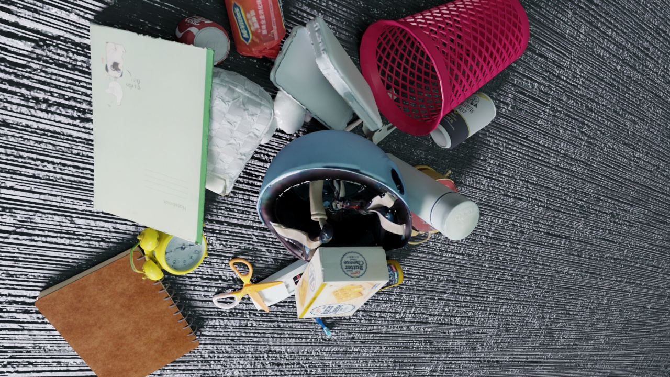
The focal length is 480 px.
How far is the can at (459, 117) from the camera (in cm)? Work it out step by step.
Edges: (435, 143), (492, 100)
Real size parallel to the image plane ~ 13.3 cm
Apparent size = sqrt((492 - 435)**2 + (143 - 100)**2) = 71 px
Depth = focal length * real size / apparent size = 480 * 13.3 / 71 = 89.9 cm
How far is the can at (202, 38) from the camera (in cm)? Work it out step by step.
Edges: (179, 22), (228, 53)
Real size parallel to the image plane ~ 7.5 cm
Apparent size = sqrt((228 - 179)**2 + (53 - 22)**2) = 58 px
Depth = focal length * real size / apparent size = 480 * 7.5 / 58 = 62.1 cm
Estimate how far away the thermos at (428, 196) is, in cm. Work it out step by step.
Edges: (387, 155), (479, 214)
Real size parallel to the image plane ~ 18.2 cm
Apparent size = sqrt((479 - 387)**2 + (214 - 155)**2) = 109 px
Depth = focal length * real size / apparent size = 480 * 18.2 / 109 = 80.1 cm
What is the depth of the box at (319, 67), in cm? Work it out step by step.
Edges: (299, 25), (373, 131)
Real size parallel to the image plane ~ 19.3 cm
Apparent size = sqrt((373 - 299)**2 + (131 - 25)**2) = 129 px
Depth = focal length * real size / apparent size = 480 * 19.3 / 129 = 71.8 cm
